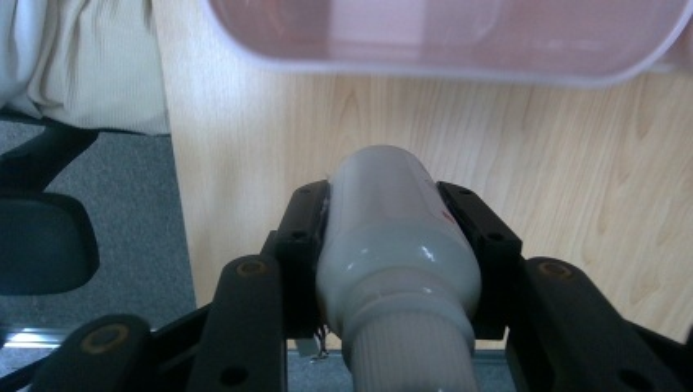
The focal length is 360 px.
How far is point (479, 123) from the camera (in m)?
0.259
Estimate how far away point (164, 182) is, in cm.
86.0
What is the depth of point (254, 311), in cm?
6.1
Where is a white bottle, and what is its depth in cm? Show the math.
Pixel: (397, 267)
Edges: (317, 268), (478, 268)
Size in the image = 478 - 317 = 161 px
True size ≈ 3.2 cm
Distance = focal length × true size / size in the image = 360 × 3.2 / 161 = 7.2 cm
